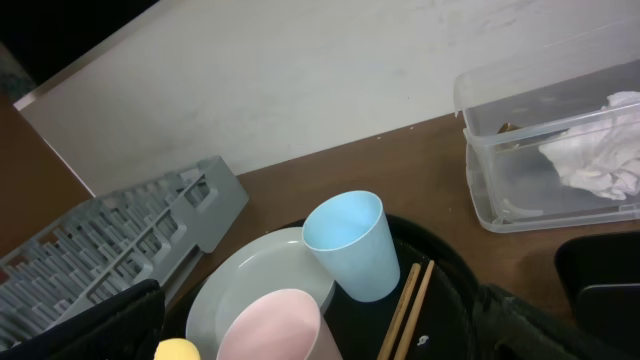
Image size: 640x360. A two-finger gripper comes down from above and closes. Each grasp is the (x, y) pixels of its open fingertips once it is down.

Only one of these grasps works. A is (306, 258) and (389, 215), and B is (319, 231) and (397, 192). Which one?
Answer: A

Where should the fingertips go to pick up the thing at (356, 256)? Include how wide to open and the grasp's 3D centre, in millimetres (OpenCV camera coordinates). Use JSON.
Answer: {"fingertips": [[307, 262], [395, 219]], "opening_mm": 90, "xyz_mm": [31, 57, 298]}

